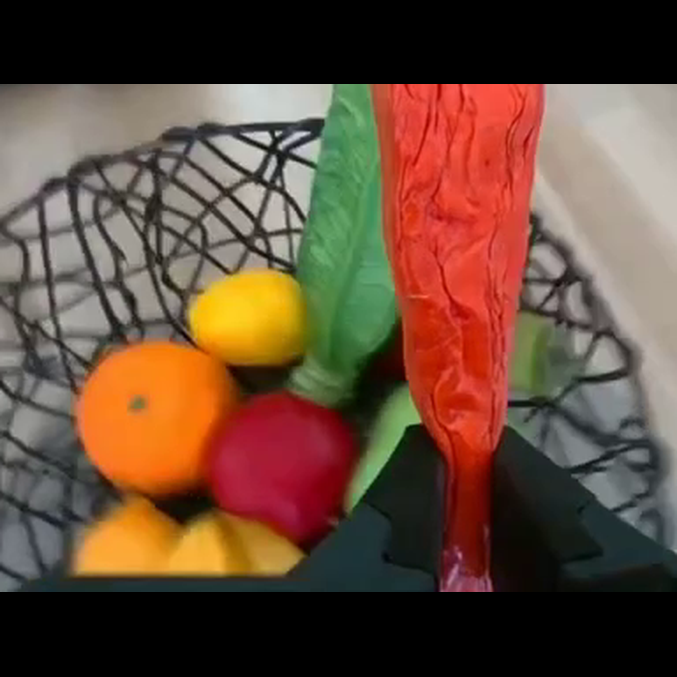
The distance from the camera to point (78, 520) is 30.0 centimetres.
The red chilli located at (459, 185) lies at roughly 8.8 centimetres from the camera.
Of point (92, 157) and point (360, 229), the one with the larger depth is point (92, 157).
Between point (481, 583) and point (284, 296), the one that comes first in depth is point (481, 583).
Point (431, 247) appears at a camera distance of 9.1 centimetres.
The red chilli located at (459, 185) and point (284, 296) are 20.6 centimetres apart.
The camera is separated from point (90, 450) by 26.3 centimetres.
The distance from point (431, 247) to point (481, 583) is 5.6 centimetres.
